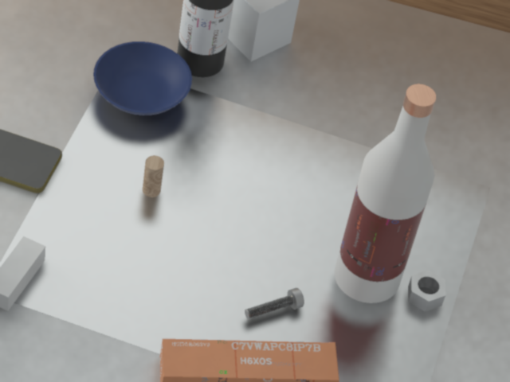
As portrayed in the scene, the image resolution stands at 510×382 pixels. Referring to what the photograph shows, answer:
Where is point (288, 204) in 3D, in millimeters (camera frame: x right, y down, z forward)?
(39, 15, 1876)

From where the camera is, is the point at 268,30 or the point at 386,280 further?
the point at 268,30

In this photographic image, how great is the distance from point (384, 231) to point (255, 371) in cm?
20.1

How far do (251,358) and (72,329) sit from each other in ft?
0.648

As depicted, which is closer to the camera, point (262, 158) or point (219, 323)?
point (219, 323)

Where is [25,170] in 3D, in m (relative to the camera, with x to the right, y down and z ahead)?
(-0.263, -0.023, 1.849)

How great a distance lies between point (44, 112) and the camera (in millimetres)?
1921

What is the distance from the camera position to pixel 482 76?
205.3 cm

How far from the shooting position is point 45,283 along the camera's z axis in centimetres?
176.1

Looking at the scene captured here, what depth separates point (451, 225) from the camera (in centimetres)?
188.7

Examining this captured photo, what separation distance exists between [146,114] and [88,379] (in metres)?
0.365

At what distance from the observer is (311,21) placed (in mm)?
2078

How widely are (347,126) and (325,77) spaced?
0.084 meters

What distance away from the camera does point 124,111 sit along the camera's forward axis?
190.8 cm

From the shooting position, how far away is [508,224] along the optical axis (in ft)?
6.229

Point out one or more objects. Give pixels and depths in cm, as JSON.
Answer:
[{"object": "bowl", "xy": [142, 77], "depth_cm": 197.1}, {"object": "bottle", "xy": [388, 205], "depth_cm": 166.9}]

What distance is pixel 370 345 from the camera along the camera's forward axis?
176.2 centimetres

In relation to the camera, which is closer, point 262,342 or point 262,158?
point 262,342
